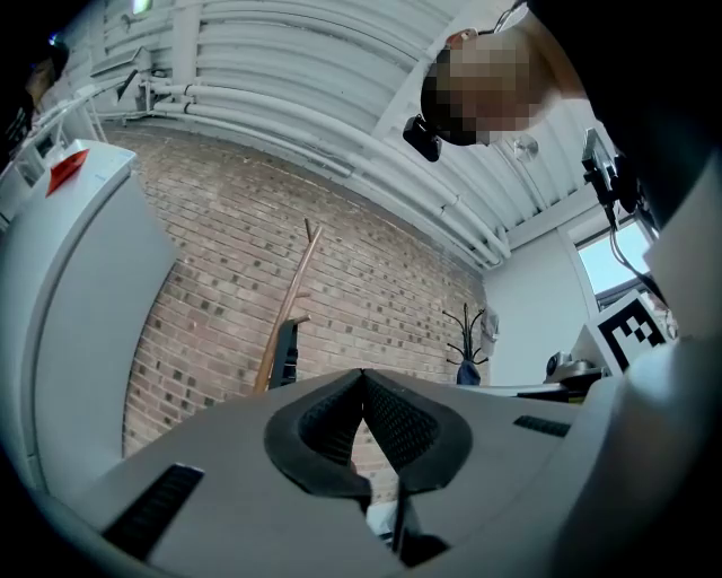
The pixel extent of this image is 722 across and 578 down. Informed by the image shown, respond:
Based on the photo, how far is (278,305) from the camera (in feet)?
2.57

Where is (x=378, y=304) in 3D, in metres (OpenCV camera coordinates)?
(0.106, 0.101, 1.065)

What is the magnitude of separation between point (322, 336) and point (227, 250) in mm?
671

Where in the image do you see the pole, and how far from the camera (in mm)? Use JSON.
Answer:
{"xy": [290, 303], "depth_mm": 496}

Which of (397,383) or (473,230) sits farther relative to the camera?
(473,230)

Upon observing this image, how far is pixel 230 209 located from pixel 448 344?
5.787ft

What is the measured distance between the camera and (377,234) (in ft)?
4.18

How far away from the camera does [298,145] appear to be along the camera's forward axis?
0.97m

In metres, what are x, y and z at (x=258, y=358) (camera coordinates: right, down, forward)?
(-0.462, 0.316, 0.666)

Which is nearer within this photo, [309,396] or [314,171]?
[309,396]

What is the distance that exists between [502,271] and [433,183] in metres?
1.52

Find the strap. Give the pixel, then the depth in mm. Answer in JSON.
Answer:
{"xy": [288, 359], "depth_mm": 424}

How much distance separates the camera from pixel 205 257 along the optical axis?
0.67 m

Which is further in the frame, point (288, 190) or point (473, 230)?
point (473, 230)

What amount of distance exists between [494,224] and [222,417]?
2.51 m

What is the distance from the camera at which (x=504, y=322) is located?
1.58m

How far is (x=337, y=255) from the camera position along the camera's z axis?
104.0 centimetres

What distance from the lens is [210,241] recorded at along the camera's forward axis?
2.291 feet

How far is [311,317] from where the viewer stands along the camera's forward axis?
2.769ft
